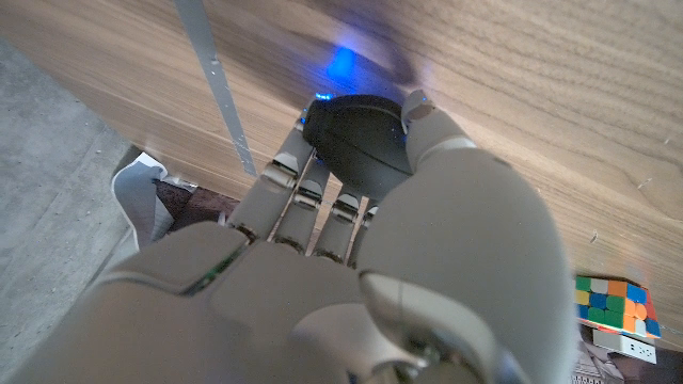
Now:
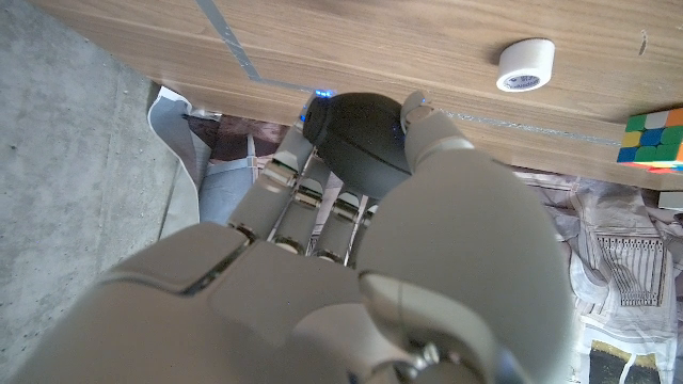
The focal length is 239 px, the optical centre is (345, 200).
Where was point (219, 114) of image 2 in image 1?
[194, 185]
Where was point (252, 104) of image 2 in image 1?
[236, 187]
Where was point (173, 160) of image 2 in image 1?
[123, 225]
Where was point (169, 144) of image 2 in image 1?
[125, 208]
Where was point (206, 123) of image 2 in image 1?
[177, 191]
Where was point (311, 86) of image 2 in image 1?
hidden
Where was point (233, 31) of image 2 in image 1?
[245, 138]
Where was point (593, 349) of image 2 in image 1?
out of view
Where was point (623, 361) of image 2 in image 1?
out of view
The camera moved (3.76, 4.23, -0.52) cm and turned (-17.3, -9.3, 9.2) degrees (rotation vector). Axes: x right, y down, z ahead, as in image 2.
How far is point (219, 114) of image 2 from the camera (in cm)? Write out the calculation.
Same point in image 1: (194, 185)
Lens distortion: small, but non-square pixels can throw off triangulation
Depth ≈ 60.5 cm
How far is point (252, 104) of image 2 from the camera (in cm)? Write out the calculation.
Same point in image 1: (236, 187)
Lens distortion: small, but non-square pixels can throw off triangulation
Depth ≈ 48.8 cm
